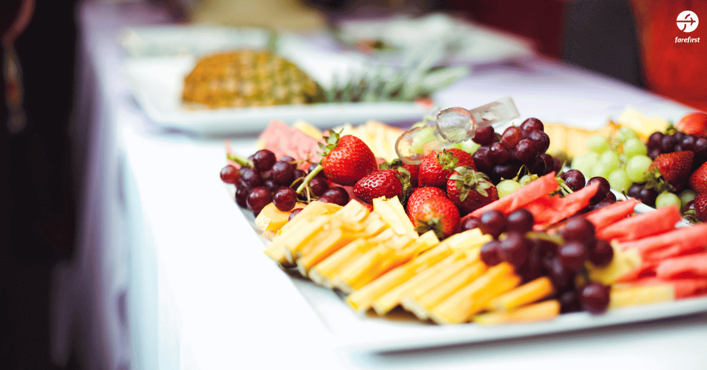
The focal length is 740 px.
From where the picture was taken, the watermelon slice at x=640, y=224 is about 0.491 meters away.
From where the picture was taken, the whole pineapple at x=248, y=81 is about 0.966 meters away.
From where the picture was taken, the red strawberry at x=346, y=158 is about 0.597 meters away.
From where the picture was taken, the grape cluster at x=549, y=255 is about 0.461 meters away.
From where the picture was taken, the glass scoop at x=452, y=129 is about 0.584 meters away.
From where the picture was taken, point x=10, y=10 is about 1.237 meters away.
